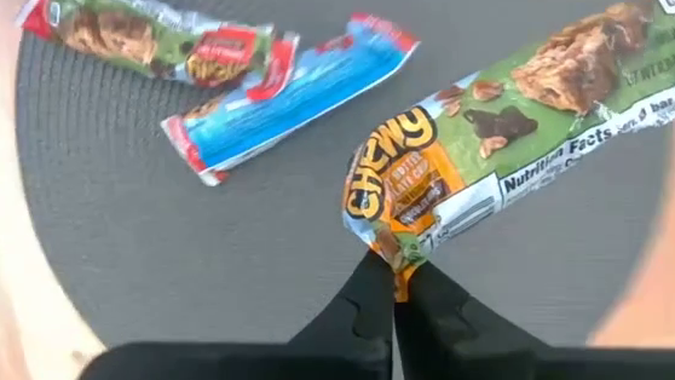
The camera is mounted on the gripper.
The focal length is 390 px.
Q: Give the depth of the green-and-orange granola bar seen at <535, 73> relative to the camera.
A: 8.9 cm
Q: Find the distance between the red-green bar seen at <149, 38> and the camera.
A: 19.2 cm
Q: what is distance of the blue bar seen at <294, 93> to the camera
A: 19.9 cm
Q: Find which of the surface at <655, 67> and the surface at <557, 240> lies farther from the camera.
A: the surface at <557, 240>
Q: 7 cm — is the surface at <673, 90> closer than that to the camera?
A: nope
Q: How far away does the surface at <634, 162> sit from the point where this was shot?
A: 22.6 cm
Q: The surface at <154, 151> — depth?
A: 22.0 cm
